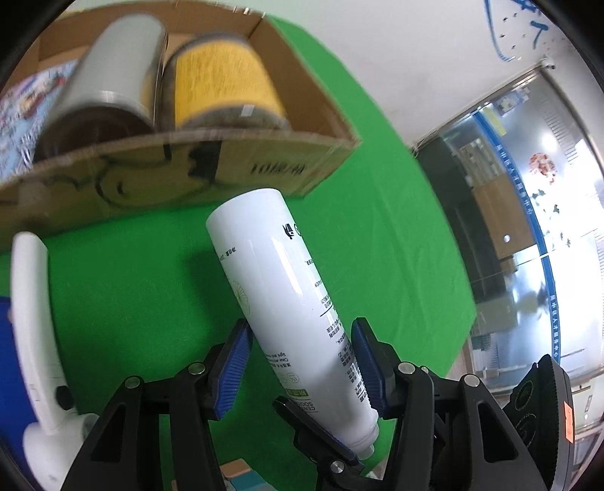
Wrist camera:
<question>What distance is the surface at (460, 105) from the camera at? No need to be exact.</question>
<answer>Approx. 57 in</answer>
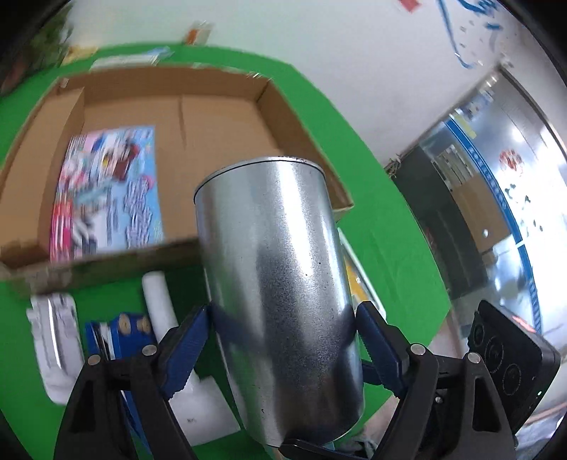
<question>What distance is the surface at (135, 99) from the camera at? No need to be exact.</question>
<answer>Approx. 11 in</answer>
